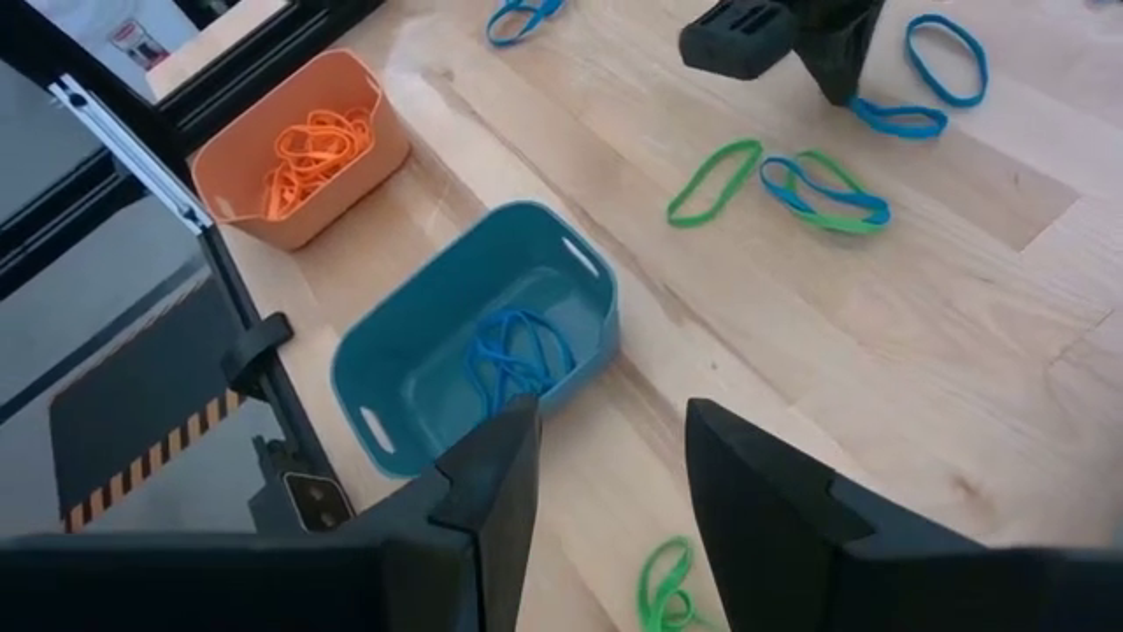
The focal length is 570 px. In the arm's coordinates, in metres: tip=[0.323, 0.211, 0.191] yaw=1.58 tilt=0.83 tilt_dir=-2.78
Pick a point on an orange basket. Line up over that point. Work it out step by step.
Orange basket: at (300, 141)
Where the gripper would land: (726, 508)
Offset right in the image ≈ -0.296 m
Offset up in the image ≈ 0.285 m
Image right, in the arm's axes = (cos(yaw), sin(yaw)) = (cos(1.58), sin(1.58)) = (-0.009, 1.000)
Image up, in the arm's axes = (-sin(yaw), cos(yaw)) = (-1.000, -0.009)
Move = offset right × image right + offset up × image up = -0.296 × (-0.009, 1.000) + 0.285 × (-1.000, -0.009) = (-0.282, -0.299) m
Goal = tip + move = (0.323, 0.211) + (-0.282, -0.299) = (0.041, -0.088) m
Length of the move = √((-0.282)² + (-0.299)²) = 0.411 m
Lined up already (within 0.02 m)? 0.411 ≥ 0.02, so no
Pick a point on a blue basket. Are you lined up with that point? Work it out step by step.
Blue basket: at (476, 334)
Where the gripper would land: (726, 508)
Offset right in the image ≈ -0.140 m
Offset up in the image ≈ 0.107 m
Image right, in the arm's axes = (cos(yaw), sin(yaw)) = (cos(1.58), sin(1.58)) = (-0.009, 1.000)
Image up, in the arm's axes = (-sin(yaw), cos(yaw)) = (-1.000, -0.009)
Move = offset right × image right + offset up × image up = -0.140 × (-0.009, 1.000) + 0.107 × (-1.000, -0.009) = (-0.106, -0.141) m
Goal = tip + move = (0.323, 0.211) + (-0.106, -0.141) = (0.217, 0.070) m
Length of the move = √((-0.106)² + (-0.141)²) = 0.176 m
Lined up (within 0.02 m)? 0.176 ≥ 0.02, so no
